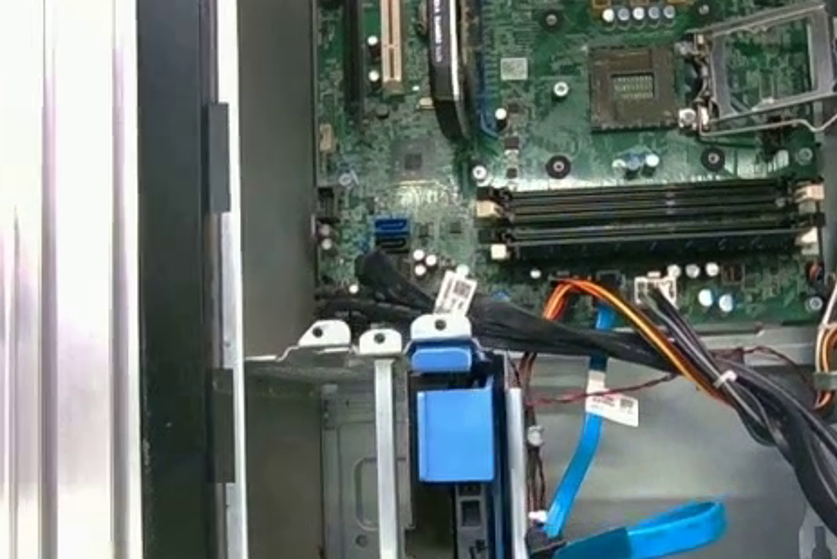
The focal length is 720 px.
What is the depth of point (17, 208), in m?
0.387
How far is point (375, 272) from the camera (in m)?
0.302
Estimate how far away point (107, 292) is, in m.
0.381
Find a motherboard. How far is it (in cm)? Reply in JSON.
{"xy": [516, 136], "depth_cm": 35.1}
